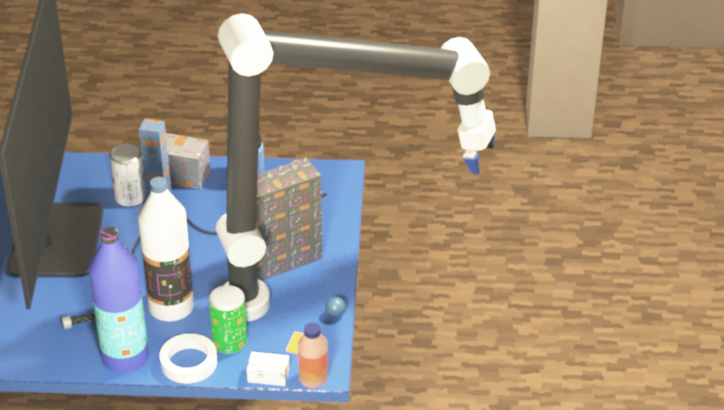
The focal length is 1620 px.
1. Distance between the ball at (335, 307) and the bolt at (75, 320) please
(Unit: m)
0.50 metres
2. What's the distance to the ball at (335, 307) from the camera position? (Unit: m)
3.11 metres
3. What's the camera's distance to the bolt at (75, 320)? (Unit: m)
3.10 metres
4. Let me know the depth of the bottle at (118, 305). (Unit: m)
2.91 metres
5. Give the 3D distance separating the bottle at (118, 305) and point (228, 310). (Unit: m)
0.21 metres
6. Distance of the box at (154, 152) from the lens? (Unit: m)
3.31 metres
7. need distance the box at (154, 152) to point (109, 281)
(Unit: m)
0.51 metres
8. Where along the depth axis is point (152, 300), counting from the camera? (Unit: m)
3.11 metres
